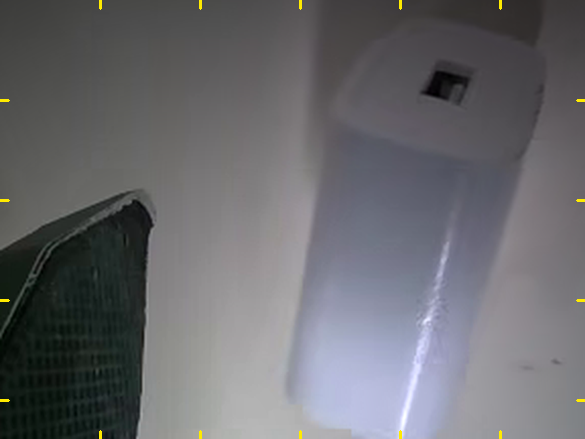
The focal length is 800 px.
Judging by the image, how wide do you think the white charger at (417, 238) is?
About 2.1 cm, judging by the image.
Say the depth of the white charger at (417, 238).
9.0 cm, roughly.
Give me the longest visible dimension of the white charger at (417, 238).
Around 5.5 cm, longest side.
